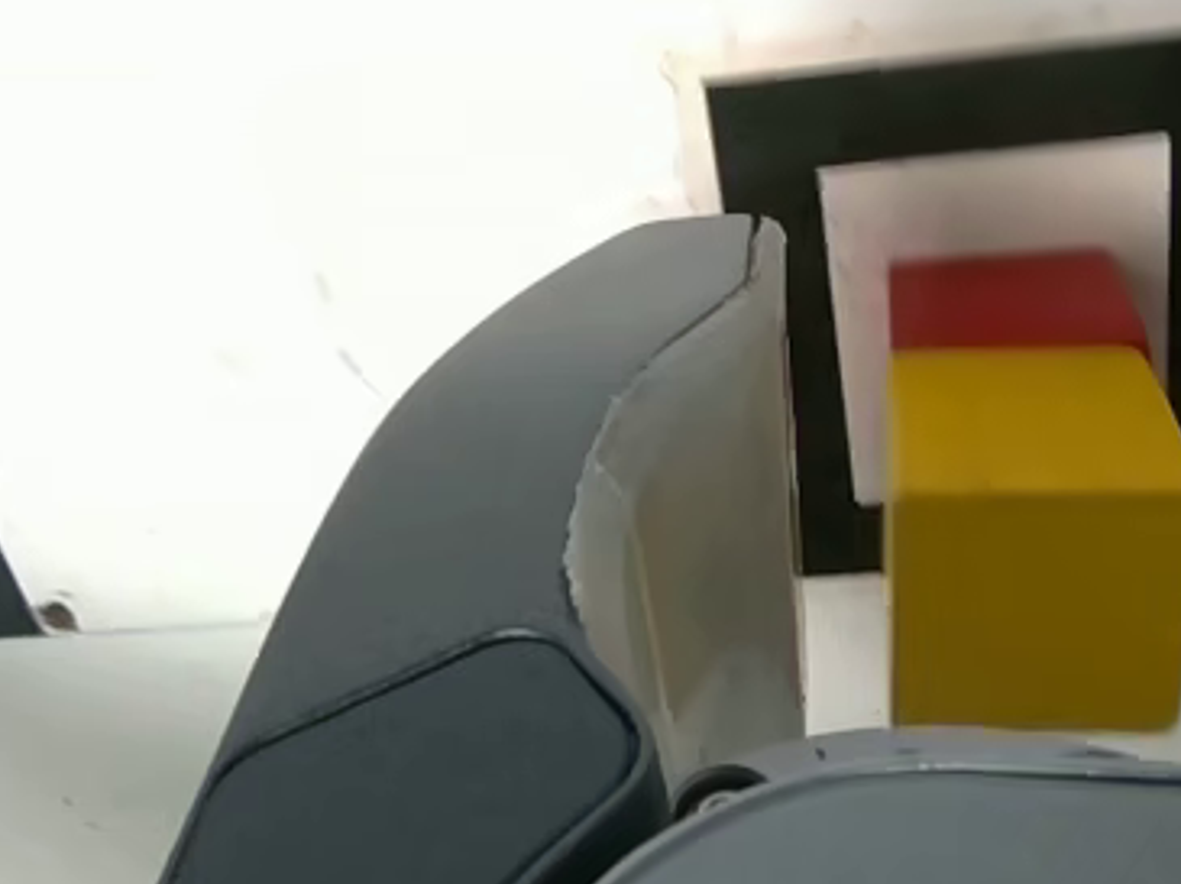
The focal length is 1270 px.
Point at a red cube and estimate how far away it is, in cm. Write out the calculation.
Position in the image: (1020, 302)
Edges: (891, 298), (1136, 301)
Size in the image = sqrt((1136 - 891)^2 + (301 - 298)^2) = 245 px
Actual size: about 4.1 cm
Depth = focal length * actual size / size in the image = 1270 * 4.1 / 245 = 21.3 cm
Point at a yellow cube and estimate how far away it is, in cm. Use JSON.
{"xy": [1043, 535], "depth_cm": 16.5}
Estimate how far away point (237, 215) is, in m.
0.236
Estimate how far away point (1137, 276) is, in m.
0.230
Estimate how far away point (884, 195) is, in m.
0.226
